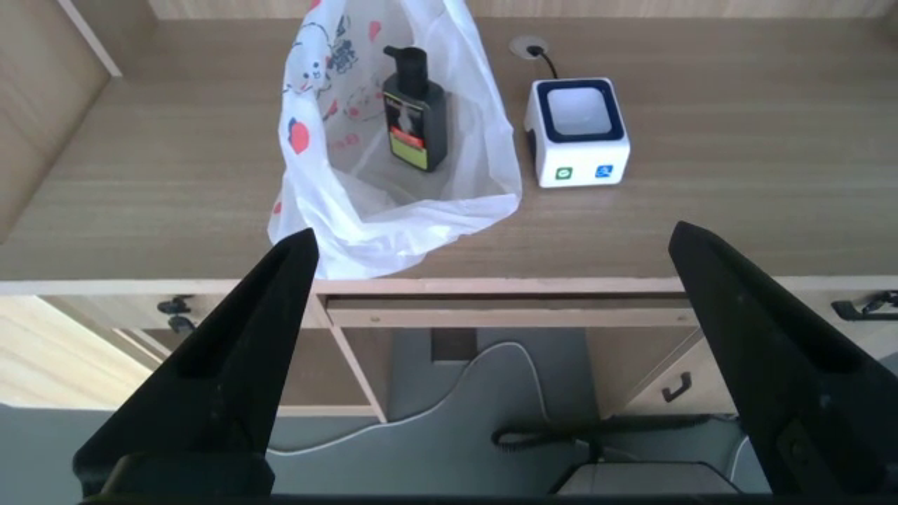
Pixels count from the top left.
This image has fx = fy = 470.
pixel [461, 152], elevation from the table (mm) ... 30
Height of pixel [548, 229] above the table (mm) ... 0
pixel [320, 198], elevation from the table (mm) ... 112
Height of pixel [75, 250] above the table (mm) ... 0
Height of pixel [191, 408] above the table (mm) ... 326
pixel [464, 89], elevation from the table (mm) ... 74
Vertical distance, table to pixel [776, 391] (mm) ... 317
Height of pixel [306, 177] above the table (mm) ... 119
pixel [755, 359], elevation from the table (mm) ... 315
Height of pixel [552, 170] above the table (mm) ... 32
